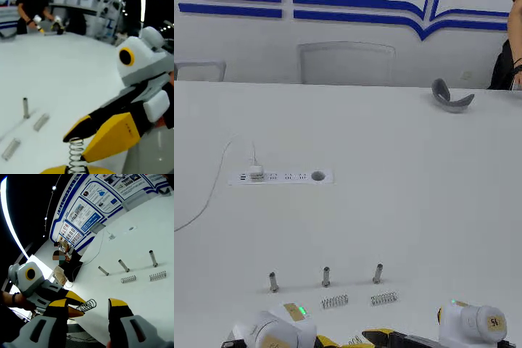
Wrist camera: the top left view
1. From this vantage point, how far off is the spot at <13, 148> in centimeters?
20
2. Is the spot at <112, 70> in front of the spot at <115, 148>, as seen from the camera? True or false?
False.
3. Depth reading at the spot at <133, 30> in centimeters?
518
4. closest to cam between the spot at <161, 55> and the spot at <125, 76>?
spot at <161, 55>
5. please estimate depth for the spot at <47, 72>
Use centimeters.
50
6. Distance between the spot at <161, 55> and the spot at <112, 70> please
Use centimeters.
58
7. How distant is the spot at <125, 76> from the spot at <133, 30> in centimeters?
606
